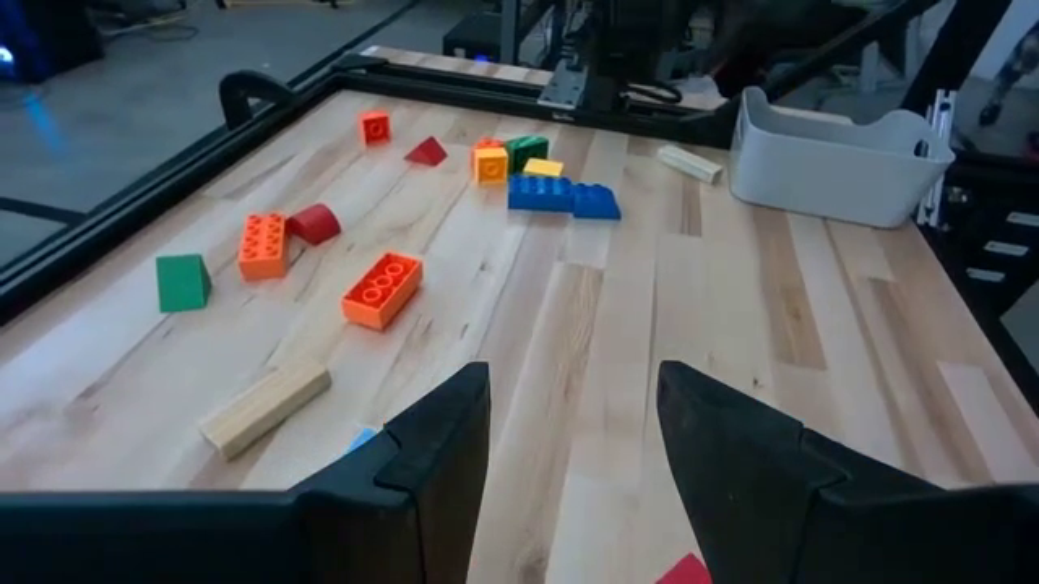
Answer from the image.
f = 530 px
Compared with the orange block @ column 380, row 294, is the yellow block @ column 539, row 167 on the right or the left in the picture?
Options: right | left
right
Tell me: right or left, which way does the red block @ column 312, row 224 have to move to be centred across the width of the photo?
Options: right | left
right
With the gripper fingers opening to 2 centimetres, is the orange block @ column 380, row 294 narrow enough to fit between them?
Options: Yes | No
No
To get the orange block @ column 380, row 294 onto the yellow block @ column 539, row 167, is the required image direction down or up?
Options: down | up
up
